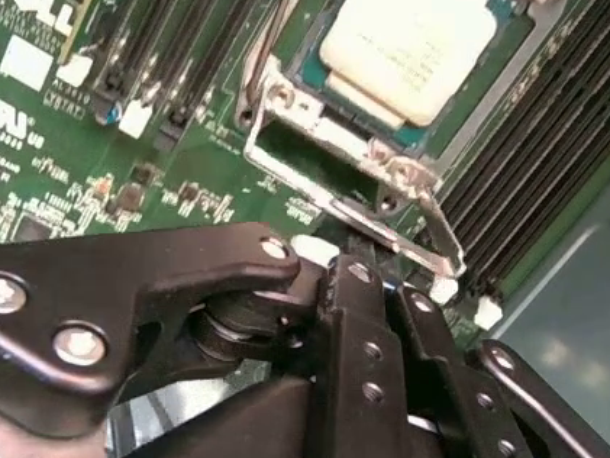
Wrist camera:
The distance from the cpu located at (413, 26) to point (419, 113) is 2.6 cm.
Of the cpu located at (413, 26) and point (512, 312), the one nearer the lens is the cpu located at (413, 26).
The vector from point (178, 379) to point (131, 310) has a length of 3.1 cm.
